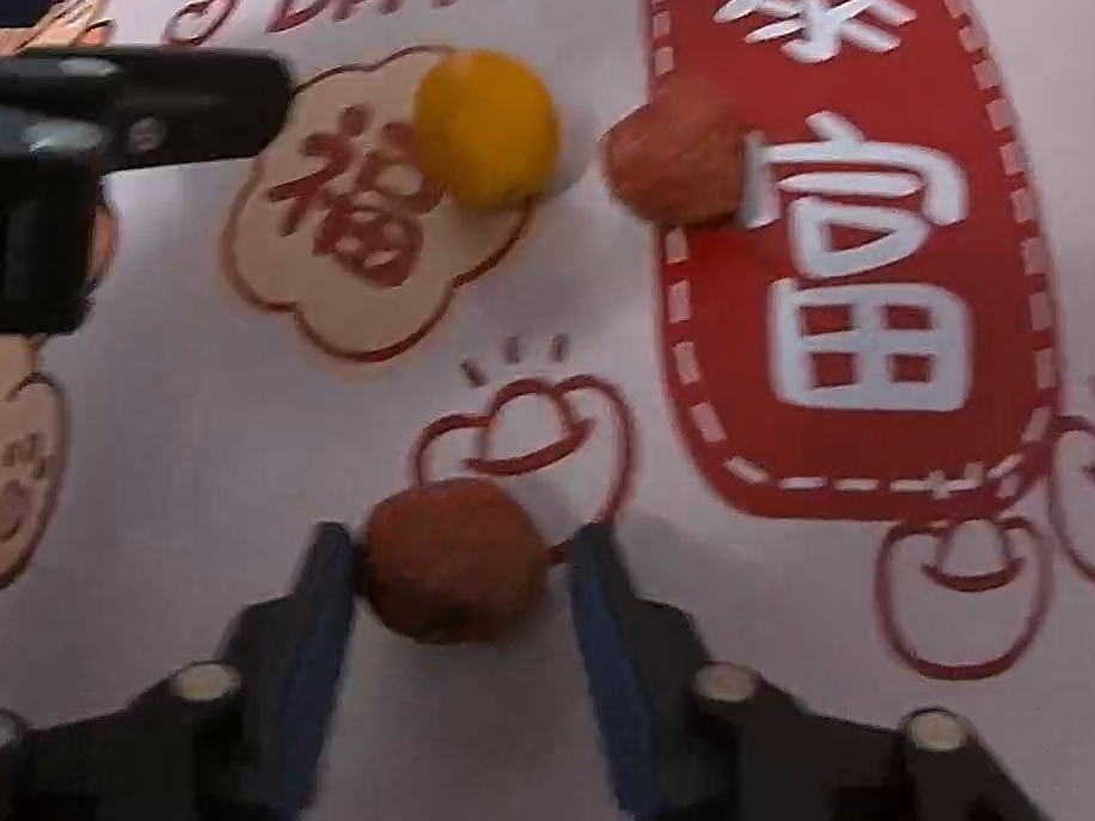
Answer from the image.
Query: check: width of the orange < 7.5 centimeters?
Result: Yep
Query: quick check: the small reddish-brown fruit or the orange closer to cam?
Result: Looks like the small reddish-brown fruit.
